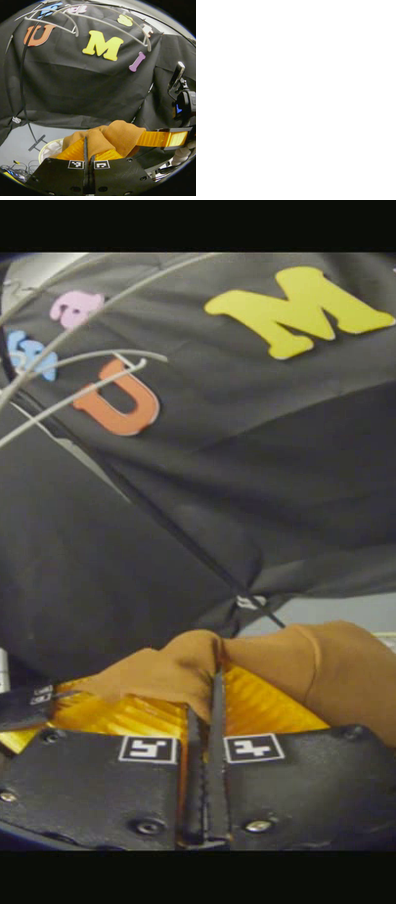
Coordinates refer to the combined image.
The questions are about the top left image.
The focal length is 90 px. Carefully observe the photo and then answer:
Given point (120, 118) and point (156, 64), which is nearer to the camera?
point (156, 64)

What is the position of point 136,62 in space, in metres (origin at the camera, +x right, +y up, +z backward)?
(0.402, 0.411, -0.784)

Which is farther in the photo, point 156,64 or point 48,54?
point 156,64

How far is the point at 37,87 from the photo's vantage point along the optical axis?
0.654 m

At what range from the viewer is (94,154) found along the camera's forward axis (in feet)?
0.275

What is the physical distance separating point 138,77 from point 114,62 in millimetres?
346

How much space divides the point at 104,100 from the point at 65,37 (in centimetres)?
77.6

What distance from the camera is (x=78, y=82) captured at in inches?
29.12

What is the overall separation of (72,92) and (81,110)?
252mm

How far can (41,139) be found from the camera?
2.163 feet

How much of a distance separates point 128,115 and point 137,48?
91.8 cm

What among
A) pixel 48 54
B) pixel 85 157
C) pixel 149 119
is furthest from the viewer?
pixel 149 119

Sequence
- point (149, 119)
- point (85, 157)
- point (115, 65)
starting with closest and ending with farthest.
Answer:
point (85, 157) < point (115, 65) < point (149, 119)

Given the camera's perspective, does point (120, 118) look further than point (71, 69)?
Yes

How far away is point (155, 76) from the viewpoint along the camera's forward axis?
2.730 ft

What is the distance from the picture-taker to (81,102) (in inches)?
33.63

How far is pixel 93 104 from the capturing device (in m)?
0.897

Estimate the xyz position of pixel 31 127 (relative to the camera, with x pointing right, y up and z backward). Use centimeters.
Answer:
(-73.5, -37.3, -71.6)

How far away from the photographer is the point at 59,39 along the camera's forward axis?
0.501 m

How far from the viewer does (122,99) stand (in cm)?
96.0

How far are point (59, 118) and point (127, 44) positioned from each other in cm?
110.3

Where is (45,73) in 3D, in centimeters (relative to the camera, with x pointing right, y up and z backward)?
(-43.6, 24.1, -61.4)

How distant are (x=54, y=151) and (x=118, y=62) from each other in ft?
3.174
